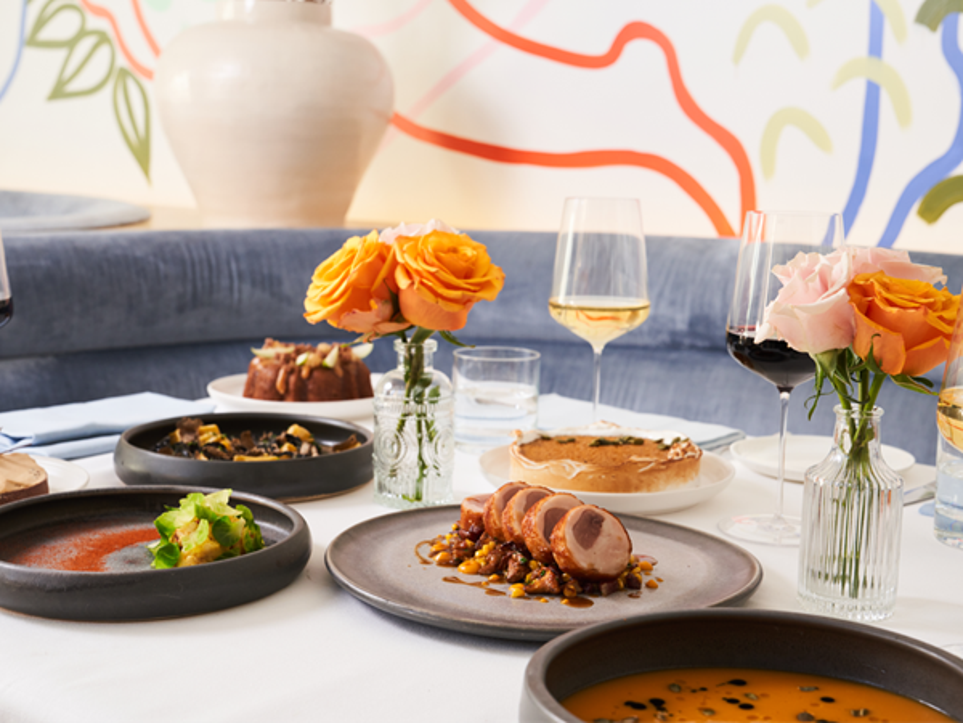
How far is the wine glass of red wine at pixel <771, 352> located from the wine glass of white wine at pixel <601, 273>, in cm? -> About 26.2 cm, straight-line.
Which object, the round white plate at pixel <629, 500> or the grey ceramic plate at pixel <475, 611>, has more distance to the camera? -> Looks like the round white plate.
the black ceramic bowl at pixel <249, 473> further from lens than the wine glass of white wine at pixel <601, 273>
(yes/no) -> No.
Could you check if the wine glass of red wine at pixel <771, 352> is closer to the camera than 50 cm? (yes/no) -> No.
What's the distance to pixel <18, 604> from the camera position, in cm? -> The depth is 90.6 cm.
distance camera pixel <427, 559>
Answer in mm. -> I'd estimate 988 mm.
